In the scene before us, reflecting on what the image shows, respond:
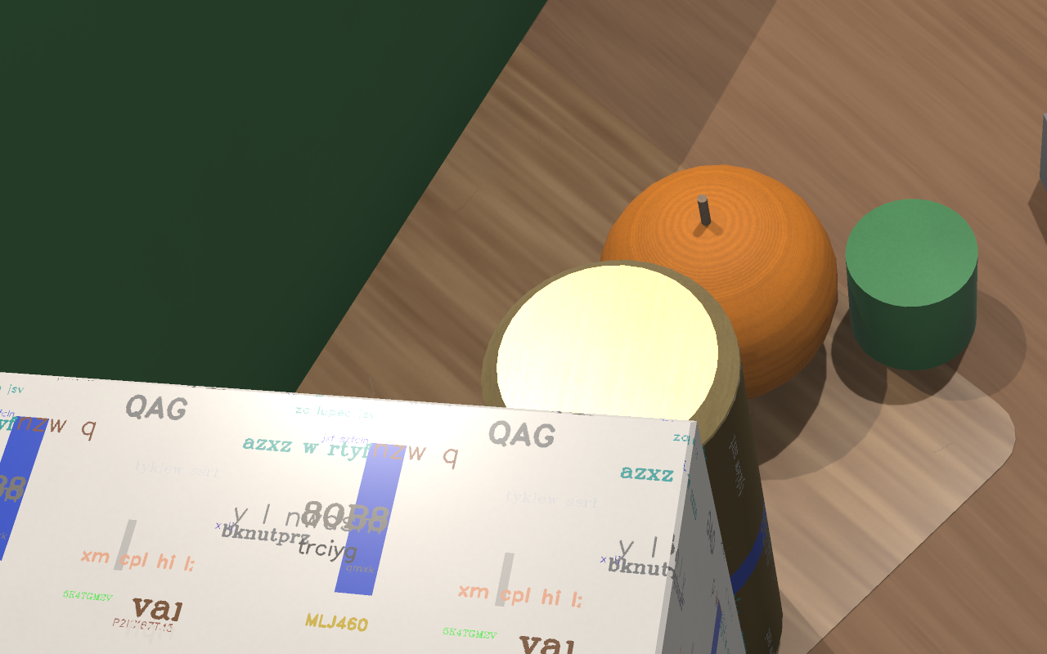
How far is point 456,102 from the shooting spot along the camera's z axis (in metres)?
0.609

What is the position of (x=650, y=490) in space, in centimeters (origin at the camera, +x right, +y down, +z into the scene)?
(1.9, 2.4, 30.4)

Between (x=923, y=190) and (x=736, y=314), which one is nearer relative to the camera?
(x=736, y=314)

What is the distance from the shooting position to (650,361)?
0.406 m

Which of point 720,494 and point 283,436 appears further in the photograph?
point 720,494

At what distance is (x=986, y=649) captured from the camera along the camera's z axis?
0.502 m

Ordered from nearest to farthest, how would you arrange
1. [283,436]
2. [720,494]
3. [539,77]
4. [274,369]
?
[283,436] → [720,494] → [274,369] → [539,77]

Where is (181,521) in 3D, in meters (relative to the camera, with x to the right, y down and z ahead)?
(-0.053, 0.030, 0.316)

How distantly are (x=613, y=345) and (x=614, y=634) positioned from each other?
0.405 feet

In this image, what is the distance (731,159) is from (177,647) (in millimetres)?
328

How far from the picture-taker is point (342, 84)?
0.546 m

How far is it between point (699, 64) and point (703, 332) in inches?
8.86

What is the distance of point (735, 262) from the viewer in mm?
508

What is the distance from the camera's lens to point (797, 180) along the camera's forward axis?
588 mm

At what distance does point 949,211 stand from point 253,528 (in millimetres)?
276

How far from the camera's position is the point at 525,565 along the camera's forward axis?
30.1cm

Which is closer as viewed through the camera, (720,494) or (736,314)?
(720,494)

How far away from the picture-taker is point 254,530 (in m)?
0.313

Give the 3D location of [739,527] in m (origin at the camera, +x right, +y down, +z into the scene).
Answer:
(0.047, 0.043, 0.438)

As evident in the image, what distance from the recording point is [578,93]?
0.618 metres

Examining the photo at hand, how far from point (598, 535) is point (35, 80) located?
19.3 centimetres

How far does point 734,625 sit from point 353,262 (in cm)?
24.6

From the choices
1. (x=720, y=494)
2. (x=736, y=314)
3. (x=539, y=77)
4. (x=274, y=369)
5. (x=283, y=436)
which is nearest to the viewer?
(x=283, y=436)
